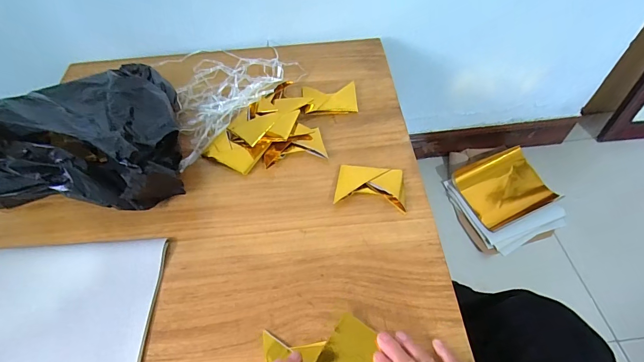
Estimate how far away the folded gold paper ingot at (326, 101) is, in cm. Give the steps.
Endpoints: (301, 95), (356, 89)
Physical span ≈ 9.9 cm
Apparent span = √((356 − 301)² + (95 − 89)²) = 55 px
Focal length ≈ 350 px
Distance from the camera = focal length × physical span ÷ apparent span = 350 × 9.9 ÷ 55 = 63.0 cm
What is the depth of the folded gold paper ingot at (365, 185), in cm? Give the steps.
Endpoints: (336, 182), (404, 191)
Physical span ≈ 10.1 cm
Apparent span = √((404 − 336)² + (191 − 182)²) = 69 px
Distance from the camera = focal length × physical span ÷ apparent span = 350 × 10.1 ÷ 69 = 51.2 cm
